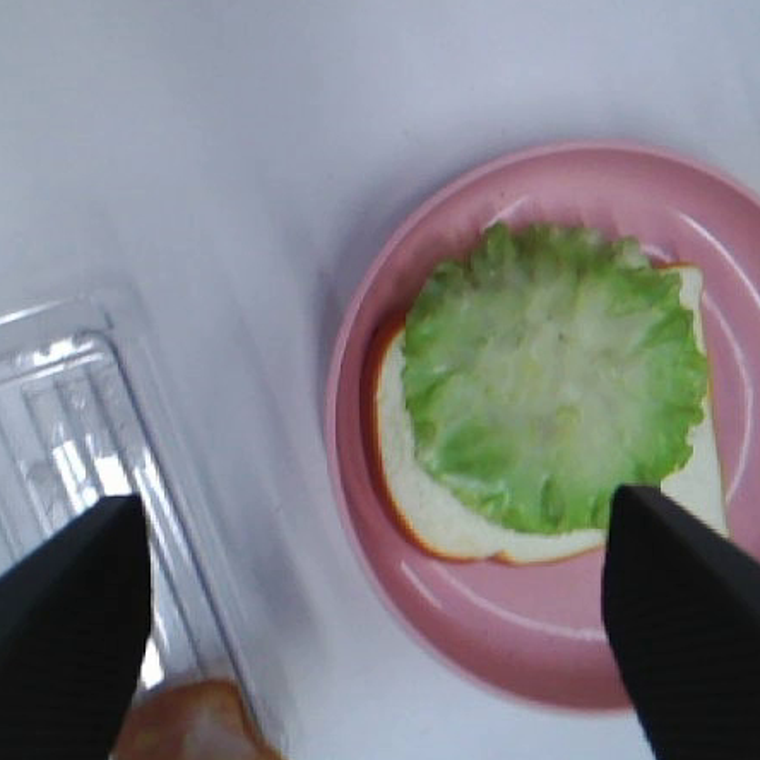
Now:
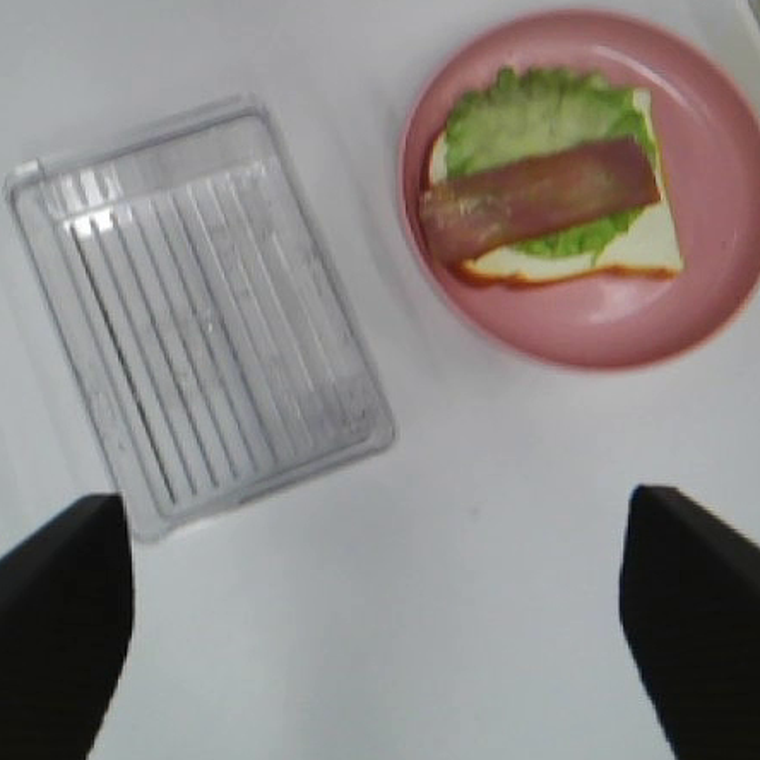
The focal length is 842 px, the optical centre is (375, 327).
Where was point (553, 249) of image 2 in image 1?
[555, 523]
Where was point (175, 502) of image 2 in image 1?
out of view
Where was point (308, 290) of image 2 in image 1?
[181, 562]
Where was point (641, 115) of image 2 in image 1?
[690, 314]
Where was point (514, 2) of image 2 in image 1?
[510, 101]
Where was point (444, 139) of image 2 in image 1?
[401, 345]
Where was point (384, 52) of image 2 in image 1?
[311, 175]
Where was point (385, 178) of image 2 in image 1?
[306, 379]
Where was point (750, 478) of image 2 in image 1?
out of view
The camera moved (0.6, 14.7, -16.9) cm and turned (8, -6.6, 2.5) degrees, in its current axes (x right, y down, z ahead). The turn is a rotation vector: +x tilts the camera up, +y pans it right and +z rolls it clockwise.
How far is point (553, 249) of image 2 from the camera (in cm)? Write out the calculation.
Match in image 1: (555, 523)
Lens distortion: small
With the camera's turn undone = (555, 523) rotated by (-8, 6.6, -2.5) degrees = (682, 650)
Disparity in y = 650 − 249 = 401 px
Pixels from centre = 650 − 327 = 323 px
Depth = (focal length × move down − pixels from centre × move ahead) / disparity = (842 × 14.7 − 323 × (-16.9)) / 401 = (12377.4 − (-5458.7)) / 401 = 17836.1 / 401 = 44.5 cm
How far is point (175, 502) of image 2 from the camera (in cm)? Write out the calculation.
Match in image 1: out of view, so can't triangulate
Depth by eye ≈ 43.5 cm
